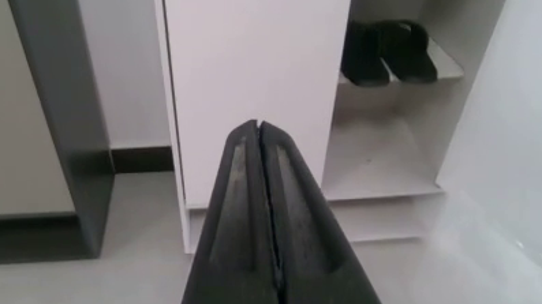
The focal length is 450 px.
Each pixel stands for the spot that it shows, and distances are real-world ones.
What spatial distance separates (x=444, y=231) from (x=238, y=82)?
0.542m

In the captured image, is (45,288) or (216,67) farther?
(45,288)

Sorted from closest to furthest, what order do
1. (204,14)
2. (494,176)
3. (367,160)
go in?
(204,14) < (494,176) < (367,160)

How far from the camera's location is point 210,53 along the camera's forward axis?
1.949 ft

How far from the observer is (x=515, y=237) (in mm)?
709

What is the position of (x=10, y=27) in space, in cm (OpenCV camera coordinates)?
(-33.1, -15.8, 52.8)

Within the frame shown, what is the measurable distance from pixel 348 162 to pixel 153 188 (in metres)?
0.434

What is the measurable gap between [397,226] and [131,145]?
0.592 meters

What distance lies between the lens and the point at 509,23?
2.079 ft

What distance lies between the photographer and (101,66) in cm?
85.7

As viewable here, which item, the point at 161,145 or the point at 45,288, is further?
the point at 161,145

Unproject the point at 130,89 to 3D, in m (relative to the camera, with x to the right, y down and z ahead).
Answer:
(-0.294, -0.130, 0.897)

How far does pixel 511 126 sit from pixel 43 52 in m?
0.674

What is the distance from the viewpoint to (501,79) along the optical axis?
0.664 metres

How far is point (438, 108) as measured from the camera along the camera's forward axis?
831 millimetres

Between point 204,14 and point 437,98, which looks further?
point 437,98

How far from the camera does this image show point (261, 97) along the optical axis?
64.9cm

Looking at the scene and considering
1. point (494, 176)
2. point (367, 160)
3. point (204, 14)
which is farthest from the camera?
point (367, 160)

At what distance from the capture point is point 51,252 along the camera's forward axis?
790 mm

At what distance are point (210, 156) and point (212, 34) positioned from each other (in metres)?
0.204

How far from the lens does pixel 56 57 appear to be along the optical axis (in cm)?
65.2

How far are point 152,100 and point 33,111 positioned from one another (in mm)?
332

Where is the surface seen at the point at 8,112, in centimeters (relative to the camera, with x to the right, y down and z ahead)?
(-37.7, -5.7, 59.9)
